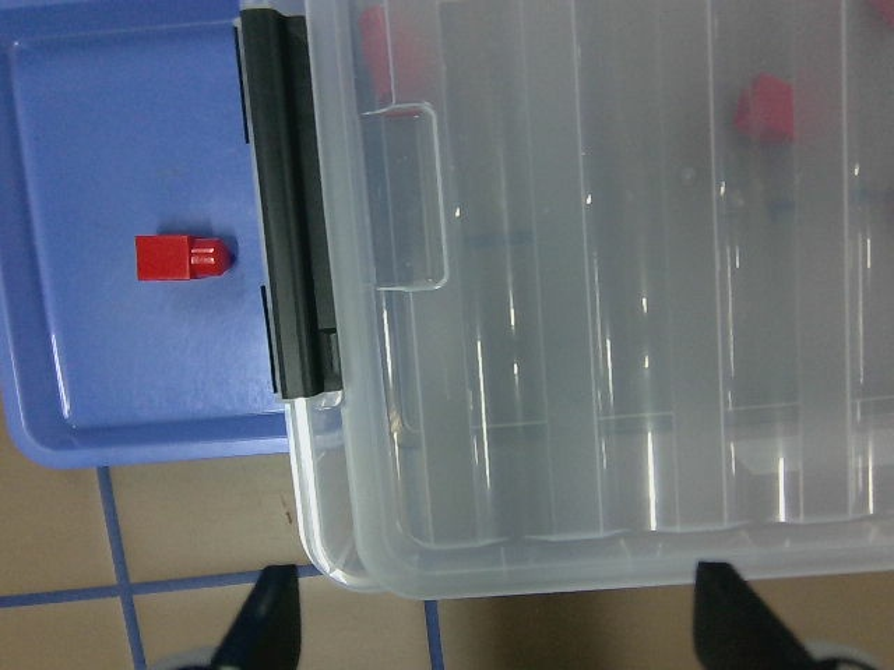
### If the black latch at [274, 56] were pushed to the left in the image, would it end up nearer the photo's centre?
no

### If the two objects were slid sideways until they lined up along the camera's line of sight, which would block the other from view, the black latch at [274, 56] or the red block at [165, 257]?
the black latch

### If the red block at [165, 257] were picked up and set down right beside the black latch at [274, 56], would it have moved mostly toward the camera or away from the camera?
toward the camera

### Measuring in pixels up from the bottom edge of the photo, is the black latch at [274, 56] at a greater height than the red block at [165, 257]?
yes

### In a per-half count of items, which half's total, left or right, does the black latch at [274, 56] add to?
left

